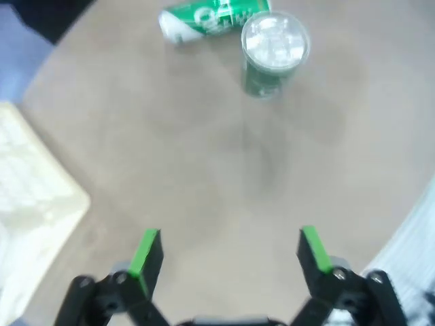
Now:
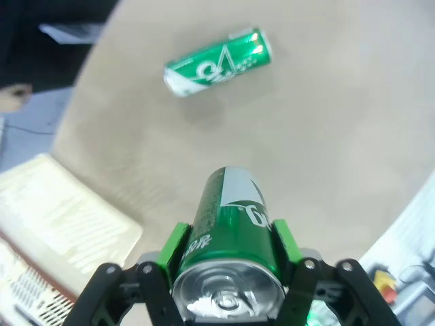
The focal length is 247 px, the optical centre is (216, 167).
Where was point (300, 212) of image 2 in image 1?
[293, 199]
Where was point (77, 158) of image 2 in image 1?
[42, 109]
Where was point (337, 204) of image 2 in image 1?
[338, 192]
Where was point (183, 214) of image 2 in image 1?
[144, 187]
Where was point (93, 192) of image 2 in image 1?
[48, 150]
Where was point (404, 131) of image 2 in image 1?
[407, 114]
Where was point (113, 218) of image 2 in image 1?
[60, 180]
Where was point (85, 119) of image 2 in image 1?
[63, 66]
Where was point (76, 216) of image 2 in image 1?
[18, 160]
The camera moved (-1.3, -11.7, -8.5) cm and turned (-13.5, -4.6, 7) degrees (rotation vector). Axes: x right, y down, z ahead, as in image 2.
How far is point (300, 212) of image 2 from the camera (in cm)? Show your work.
Same point in image 1: (293, 199)
Lens distortion: too large to triangulate
Depth ≈ 37.6 cm
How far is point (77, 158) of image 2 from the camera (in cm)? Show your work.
Same point in image 1: (42, 109)
Lens distortion: too large to triangulate
Depth ≈ 39.2 cm
